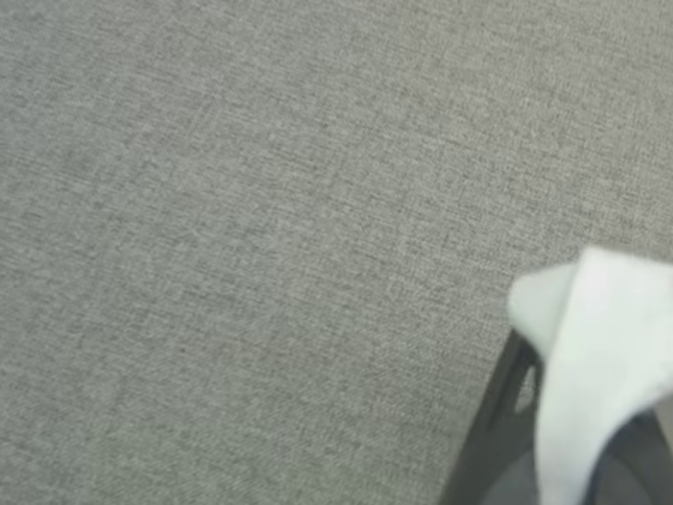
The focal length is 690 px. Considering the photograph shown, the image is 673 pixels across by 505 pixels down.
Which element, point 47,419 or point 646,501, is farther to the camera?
point 47,419

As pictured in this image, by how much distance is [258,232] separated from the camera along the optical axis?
7.41 inches

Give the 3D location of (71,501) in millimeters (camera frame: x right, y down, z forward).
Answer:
(-56, 54, 167)

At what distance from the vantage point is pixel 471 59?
0.209 meters

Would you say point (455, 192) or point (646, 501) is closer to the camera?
point (646, 501)

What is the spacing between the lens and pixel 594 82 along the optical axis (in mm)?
202

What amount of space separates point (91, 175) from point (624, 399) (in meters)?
0.163

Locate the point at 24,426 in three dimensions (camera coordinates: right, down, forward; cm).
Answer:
(-6.7, 3.9, 17.5)

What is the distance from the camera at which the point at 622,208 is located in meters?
0.180

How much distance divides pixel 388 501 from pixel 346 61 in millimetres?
125

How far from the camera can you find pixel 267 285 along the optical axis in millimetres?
181

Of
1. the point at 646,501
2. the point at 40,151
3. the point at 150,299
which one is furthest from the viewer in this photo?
the point at 40,151

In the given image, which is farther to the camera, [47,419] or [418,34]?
[418,34]

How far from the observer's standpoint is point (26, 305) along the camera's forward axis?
0.186 meters

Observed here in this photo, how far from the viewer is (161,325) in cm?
18.0

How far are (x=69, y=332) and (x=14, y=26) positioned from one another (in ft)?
0.322

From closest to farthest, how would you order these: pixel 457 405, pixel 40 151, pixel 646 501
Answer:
1. pixel 646 501
2. pixel 457 405
3. pixel 40 151

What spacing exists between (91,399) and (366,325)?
0.207 feet

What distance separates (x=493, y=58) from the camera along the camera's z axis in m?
0.208

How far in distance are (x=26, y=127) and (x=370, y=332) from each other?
107mm

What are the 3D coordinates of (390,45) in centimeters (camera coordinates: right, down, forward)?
(1.6, -6.3, 21.3)

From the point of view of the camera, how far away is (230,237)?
188 mm

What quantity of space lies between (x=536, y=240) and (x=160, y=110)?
0.108m
